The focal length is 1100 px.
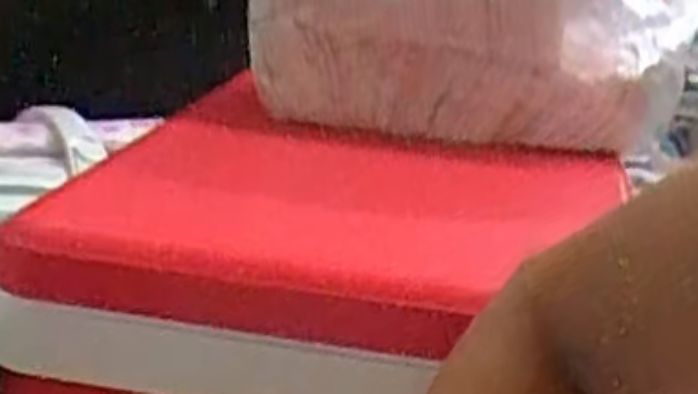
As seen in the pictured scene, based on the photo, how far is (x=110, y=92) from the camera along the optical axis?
1.211 meters

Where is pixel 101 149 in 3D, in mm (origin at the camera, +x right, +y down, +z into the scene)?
(-258, -50, 1149)

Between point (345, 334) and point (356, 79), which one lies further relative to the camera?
point (356, 79)

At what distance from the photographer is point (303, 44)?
765 mm

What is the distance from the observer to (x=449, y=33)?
0.742 metres

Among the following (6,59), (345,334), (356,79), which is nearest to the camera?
(345,334)

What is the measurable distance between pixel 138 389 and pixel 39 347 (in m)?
0.049

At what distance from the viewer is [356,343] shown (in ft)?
1.552

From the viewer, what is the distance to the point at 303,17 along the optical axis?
74.9cm

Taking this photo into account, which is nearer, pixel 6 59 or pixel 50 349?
pixel 50 349

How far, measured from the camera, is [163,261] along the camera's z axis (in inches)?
19.05

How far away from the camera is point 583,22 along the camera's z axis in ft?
2.471

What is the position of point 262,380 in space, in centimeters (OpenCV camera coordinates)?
(-3.8, 8.1, 48.8)

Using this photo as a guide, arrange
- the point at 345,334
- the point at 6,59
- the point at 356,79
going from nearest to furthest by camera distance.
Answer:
the point at 345,334 → the point at 356,79 → the point at 6,59

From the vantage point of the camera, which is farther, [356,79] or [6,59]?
[6,59]

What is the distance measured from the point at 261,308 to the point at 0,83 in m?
0.729

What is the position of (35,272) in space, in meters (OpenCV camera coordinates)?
(-0.139, 0.033, 0.491)

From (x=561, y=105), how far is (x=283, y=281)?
30.1 cm

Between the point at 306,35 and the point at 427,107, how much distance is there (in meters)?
0.099

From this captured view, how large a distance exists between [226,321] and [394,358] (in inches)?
2.96

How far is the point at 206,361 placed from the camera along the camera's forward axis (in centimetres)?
48.9

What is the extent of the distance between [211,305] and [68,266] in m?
0.067

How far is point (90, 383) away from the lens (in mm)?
503
